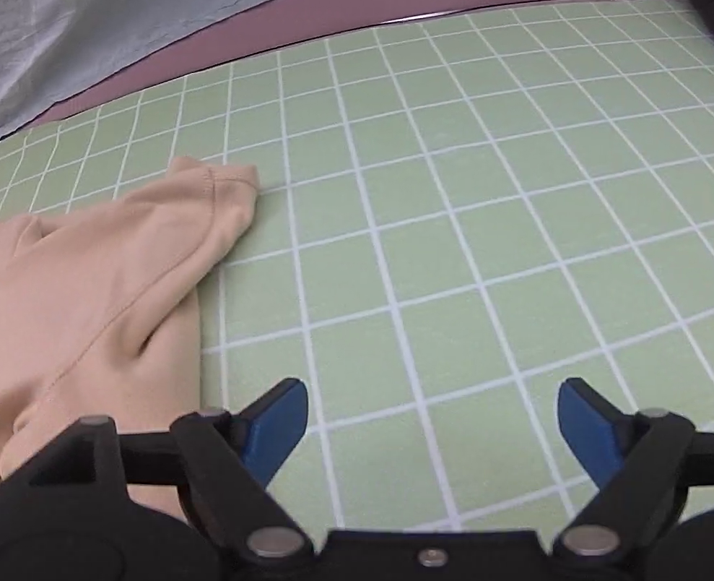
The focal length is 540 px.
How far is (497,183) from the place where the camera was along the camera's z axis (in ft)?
0.865

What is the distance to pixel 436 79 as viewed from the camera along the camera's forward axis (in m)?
0.332

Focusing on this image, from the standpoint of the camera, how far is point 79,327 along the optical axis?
0.228 m

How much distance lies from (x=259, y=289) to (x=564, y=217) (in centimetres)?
14.8

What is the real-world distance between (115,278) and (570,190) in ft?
0.763

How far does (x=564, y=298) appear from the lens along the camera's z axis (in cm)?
21.5

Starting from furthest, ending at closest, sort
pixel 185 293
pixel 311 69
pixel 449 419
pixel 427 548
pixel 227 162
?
pixel 311 69 → pixel 227 162 → pixel 185 293 → pixel 449 419 → pixel 427 548

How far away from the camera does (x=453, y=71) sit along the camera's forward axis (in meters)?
0.336

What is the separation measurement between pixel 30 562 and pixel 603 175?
28.1 centimetres

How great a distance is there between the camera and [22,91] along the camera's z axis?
0.376 meters

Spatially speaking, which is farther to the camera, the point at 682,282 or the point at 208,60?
the point at 208,60

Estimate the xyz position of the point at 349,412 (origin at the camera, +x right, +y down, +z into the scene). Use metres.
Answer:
(-0.004, 0.046, 0.201)

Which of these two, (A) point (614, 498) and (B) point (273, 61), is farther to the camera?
(B) point (273, 61)

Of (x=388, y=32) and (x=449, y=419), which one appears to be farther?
(x=388, y=32)

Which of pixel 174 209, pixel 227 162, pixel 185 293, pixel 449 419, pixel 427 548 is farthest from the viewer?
pixel 227 162

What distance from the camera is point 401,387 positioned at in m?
0.204

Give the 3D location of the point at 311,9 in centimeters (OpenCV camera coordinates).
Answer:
(-4.3, -22.1, 38.7)

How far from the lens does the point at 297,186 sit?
0.286 m

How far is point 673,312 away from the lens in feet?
0.654

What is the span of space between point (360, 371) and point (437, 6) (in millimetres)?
327

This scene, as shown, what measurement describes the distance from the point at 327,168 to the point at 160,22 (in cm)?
22.3

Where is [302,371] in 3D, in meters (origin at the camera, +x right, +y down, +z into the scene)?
(-0.022, 0.033, 0.216)
